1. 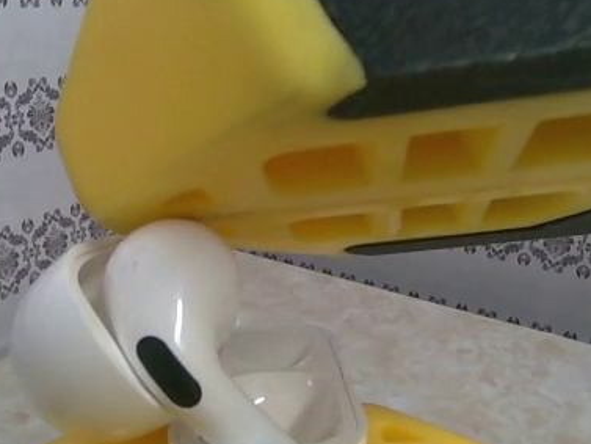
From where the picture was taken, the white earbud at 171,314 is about 62mm away.
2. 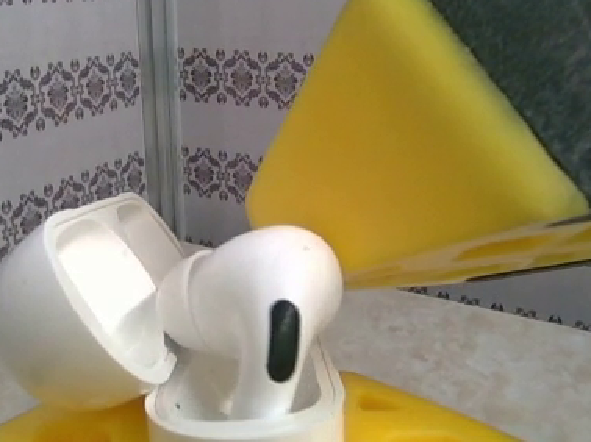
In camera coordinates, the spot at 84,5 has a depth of 667mm.
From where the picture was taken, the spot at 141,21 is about 754mm away.
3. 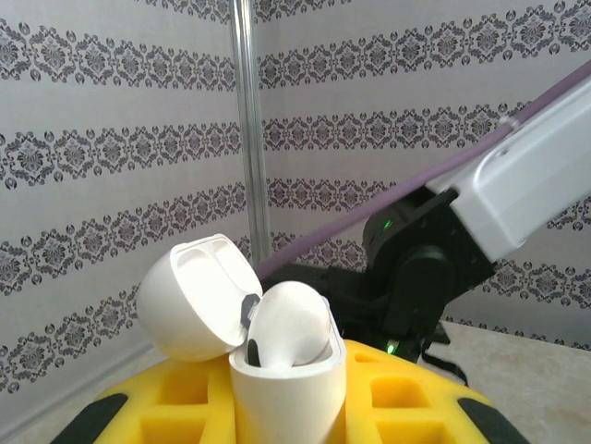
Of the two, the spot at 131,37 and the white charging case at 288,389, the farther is the spot at 131,37.
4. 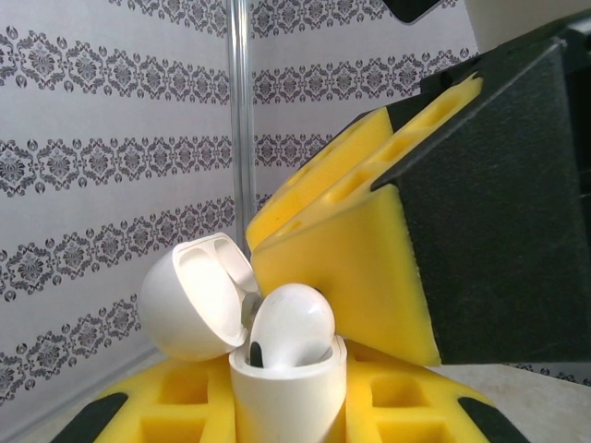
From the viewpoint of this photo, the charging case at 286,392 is 57mm away.
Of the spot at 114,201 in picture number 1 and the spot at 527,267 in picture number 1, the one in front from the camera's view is the spot at 114,201 in picture number 1.
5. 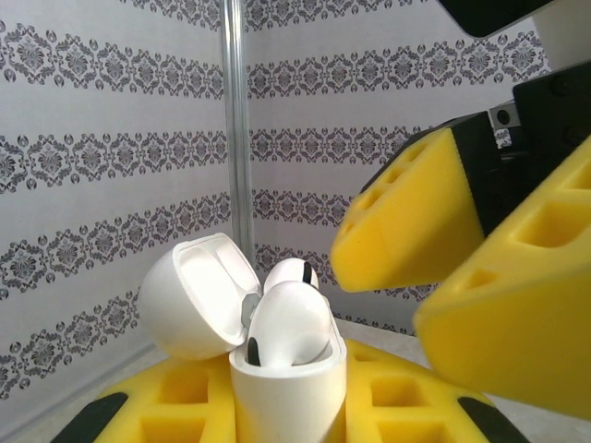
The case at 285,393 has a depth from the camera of 57mm.
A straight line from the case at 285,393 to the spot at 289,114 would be 742mm long.
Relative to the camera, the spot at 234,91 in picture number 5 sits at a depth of 784mm.
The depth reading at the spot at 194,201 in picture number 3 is 735mm.
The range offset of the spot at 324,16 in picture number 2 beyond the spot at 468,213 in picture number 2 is 620mm.
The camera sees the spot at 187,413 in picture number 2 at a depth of 64mm.
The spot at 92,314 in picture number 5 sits 572mm from the camera.
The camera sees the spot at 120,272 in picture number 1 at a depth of 63mm.
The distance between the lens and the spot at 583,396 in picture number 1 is 525mm.
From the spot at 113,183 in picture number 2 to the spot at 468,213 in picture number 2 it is 751mm.
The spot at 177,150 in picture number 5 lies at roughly 690mm from the camera.
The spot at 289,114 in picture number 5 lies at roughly 754mm from the camera.
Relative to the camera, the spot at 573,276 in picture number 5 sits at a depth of 49mm.
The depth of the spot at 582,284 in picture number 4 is 64mm.
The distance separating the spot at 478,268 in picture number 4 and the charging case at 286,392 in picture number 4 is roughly 38mm.
